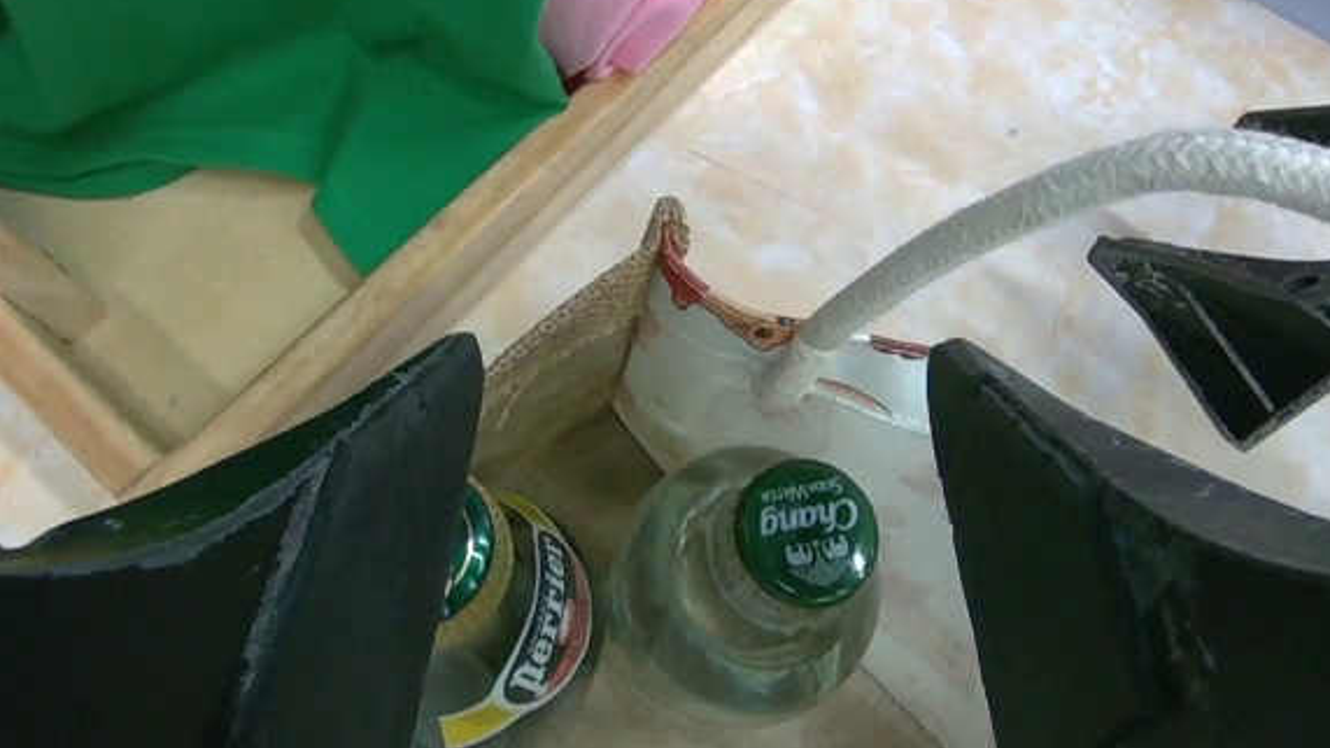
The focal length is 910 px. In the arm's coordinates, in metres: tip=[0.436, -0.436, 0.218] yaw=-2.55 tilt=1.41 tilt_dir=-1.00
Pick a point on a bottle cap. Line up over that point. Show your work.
Bottle cap: pixel (804, 523)
Spot straight below the gripper: (679, 480)
Error right in the image ≈ 0.020 m
Error up in the image ≈ -0.019 m
Image right, in the arm's axes = (cos(yaw), sin(yaw)) = (cos(-2.55), sin(-2.55)) = (-0.830, -0.558)
Image up, in the arm's axes = (-sin(yaw), cos(yaw)) = (0.558, -0.830)
Move = error right * image right + error up * image up = 0.020 * (-0.830, -0.558) + (-0.019) * (0.558, -0.830) = (-0.027, 0.005) m
New position = tip + move = (0.436, -0.436) + (-0.027, 0.005) = (0.409, -0.431) m
Distance to move = sqrt((-0.027)^2 + 0.005^2) = 0.027 m
Lined up before the move (within 0.02 m)? 0.027 >= 0.02, so no
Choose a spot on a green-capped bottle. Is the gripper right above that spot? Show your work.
Green-capped bottle: pixel (741, 595)
Spot straight below the gripper: (679, 480)
Error right in the image ≈ 0.011 m
Error up in the image ≈ -0.029 m
Image right, in the arm's axes = (cos(yaw), sin(yaw)) = (cos(-2.55), sin(-2.55)) = (-0.830, -0.558)
Image up, in the arm's axes = (-sin(yaw), cos(yaw)) = (0.558, -0.830)
Move = error right * image right + error up * image up = 0.011 * (-0.830, -0.558) + (-0.029) * (0.558, -0.830) = (-0.025, 0.018) m
New position = tip + move = (0.436, -0.436) + (-0.025, 0.018) = (0.411, -0.418) m
Distance to move = sqrt((-0.025)^2 + 0.018^2) = 0.031 m
Lined up (within 0.02 m)? 0.031 >= 0.02, so no
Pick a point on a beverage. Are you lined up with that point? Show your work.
Beverage: pixel (518, 639)
Spot straight below the gripper: (679, 480)
Error right in the image ≈ -0.032 m
Error up in the image ≈ -0.035 m
Image right, in the arm's axes = (cos(yaw), sin(yaw)) = (cos(-2.55), sin(-2.55)) = (-0.830, -0.558)
Image up, in the arm's axes = (-sin(yaw), cos(yaw)) = (0.558, -0.830)
Move = error right * image right + error up * image up = -0.032 * (-0.830, -0.558) + (-0.035) * (0.558, -0.830) = (0.007, 0.047) m
New position = tip + move = (0.436, -0.436) + (0.007, 0.047) = (0.443, -0.389) m
Distance to move = sqrt(0.007^2 + 0.047^2) = 0.048 m
Lined up (within 0.02 m)? 0.048 >= 0.02, so no
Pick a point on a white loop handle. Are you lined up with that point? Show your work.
White loop handle: pixel (1326, 185)
Spot straight below the gripper: (679, 480)
Error right in the image ≈ 0.073 m
Error up in the image ≈ 0.004 m
Image right, in the arm's axes = (cos(yaw), sin(yaw)) = (cos(-2.55), sin(-2.55)) = (-0.830, -0.558)
Image up, in the arm's axes = (-sin(yaw), cos(yaw)) = (0.558, -0.830)
Move = error right * image right + error up * image up = 0.073 * (-0.830, -0.558) + 0.004 * (0.558, -0.830) = (-0.058, -0.044) m
New position = tip + move = (0.436, -0.436) + (-0.058, -0.044) = (0.378, -0.480) m
Distance to move = sqrt((-0.058)^2 + (-0.044)^2) = 0.073 m
Lined up (within 0.02 m)? 0.073 >= 0.02, so no
